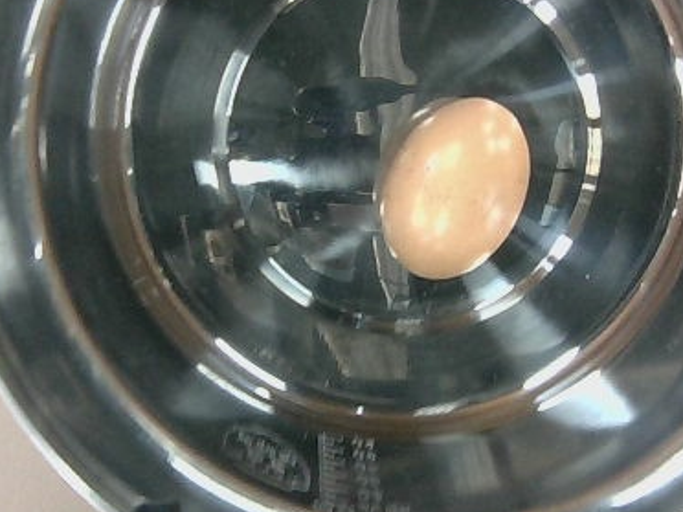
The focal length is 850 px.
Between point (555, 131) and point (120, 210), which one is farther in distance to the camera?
point (555, 131)

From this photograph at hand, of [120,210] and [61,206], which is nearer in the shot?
[61,206]

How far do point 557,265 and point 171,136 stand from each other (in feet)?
0.43

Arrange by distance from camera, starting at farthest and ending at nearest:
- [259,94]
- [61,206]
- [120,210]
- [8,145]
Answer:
1. [259,94]
2. [120,210]
3. [61,206]
4. [8,145]

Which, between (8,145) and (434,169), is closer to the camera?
(8,145)

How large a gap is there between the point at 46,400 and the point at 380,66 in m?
0.14

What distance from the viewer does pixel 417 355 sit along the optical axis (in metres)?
0.28

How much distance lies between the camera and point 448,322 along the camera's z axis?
28.7 centimetres

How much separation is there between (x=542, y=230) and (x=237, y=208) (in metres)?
0.10

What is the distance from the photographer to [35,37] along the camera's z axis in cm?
19.4

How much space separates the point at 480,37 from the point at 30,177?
0.14 meters

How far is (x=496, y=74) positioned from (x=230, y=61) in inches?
3.35

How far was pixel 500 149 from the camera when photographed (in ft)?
0.84

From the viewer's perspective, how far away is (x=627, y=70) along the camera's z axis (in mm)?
263

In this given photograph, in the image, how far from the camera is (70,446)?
20.5 centimetres

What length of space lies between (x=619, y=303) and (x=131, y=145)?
6.30 inches

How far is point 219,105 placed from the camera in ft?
0.87

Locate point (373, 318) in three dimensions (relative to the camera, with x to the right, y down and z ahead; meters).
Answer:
(0.011, 0.021, 0.285)

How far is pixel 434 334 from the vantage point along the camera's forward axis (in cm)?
28.6

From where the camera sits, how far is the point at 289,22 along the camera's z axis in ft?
0.86

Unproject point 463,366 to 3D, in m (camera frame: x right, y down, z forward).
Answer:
(0.040, 0.036, 0.282)

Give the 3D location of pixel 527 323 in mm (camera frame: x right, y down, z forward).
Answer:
(62, 23, 282)

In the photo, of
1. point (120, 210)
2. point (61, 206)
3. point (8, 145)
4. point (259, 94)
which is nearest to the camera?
point (8, 145)
